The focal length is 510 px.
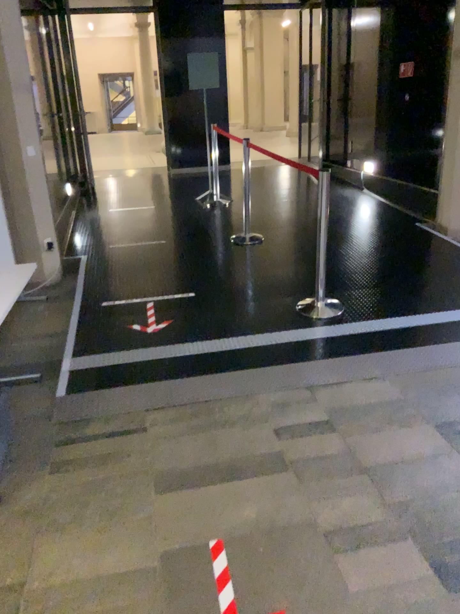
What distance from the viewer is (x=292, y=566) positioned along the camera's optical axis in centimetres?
177

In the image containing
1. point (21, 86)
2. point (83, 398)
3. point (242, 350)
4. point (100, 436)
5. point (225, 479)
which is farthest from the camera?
point (21, 86)

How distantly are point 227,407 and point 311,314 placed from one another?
124 cm

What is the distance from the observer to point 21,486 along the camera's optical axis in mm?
2213

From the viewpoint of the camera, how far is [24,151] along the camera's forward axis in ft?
14.7

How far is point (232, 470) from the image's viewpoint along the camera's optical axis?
226 centimetres

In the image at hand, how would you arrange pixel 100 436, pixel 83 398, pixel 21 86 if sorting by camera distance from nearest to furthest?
pixel 100 436 < pixel 83 398 < pixel 21 86

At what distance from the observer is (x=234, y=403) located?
109 inches

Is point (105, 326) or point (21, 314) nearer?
point (105, 326)

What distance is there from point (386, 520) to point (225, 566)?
0.64m

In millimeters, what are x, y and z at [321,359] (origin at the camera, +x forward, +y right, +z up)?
(3189, 573, -370)

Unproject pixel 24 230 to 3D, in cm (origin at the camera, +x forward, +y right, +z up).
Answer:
(454, -182, 62)

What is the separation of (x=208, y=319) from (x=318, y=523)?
6.44 ft

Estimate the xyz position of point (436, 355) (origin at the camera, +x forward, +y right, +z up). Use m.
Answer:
(3.17, 1.28, -0.34)

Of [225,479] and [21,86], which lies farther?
[21,86]

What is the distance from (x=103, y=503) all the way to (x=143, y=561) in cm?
36

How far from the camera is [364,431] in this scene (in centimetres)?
248

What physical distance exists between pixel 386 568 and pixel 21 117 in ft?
14.3

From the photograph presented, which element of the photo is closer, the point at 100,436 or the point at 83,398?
the point at 100,436

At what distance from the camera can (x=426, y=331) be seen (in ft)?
11.4

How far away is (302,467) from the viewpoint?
2.25 meters

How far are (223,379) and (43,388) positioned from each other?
41.6 inches

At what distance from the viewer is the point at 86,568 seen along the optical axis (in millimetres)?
1803
